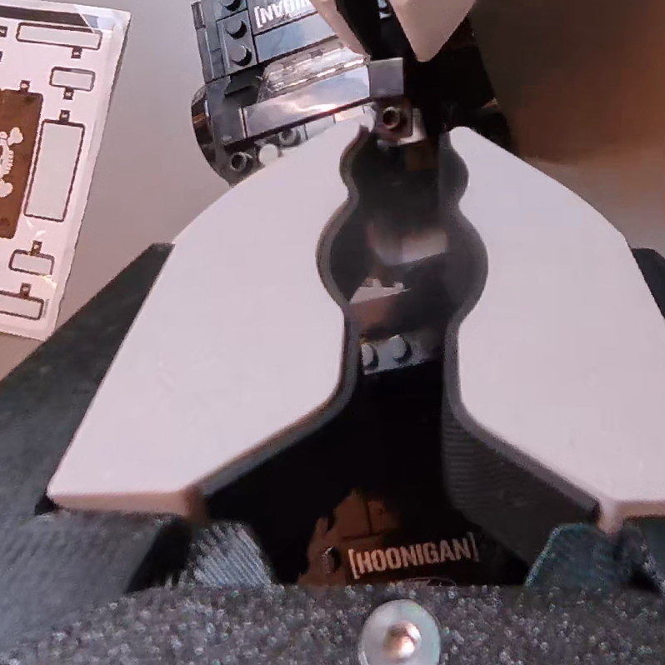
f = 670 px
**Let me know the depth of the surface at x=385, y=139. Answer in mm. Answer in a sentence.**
The estimated depth of the surface at x=385, y=139 from the camera is 139 millimetres.

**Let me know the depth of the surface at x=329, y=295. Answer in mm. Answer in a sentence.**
The estimated depth of the surface at x=329, y=295 from the camera is 87 millimetres.

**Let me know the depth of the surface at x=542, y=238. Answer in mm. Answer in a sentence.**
The estimated depth of the surface at x=542, y=238 from the camera is 93 millimetres.

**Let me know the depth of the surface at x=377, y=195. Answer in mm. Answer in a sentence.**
The estimated depth of the surface at x=377, y=195 from the camera is 148 millimetres.

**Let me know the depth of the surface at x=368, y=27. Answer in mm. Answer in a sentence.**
The estimated depth of the surface at x=368, y=27 from the camera is 131 millimetres.

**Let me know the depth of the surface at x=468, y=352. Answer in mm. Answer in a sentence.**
The estimated depth of the surface at x=468, y=352 from the camera is 79 millimetres.

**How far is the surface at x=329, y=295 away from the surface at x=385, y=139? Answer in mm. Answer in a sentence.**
The straight-line distance between the surface at x=329, y=295 and the surface at x=385, y=139 is 65 millimetres.

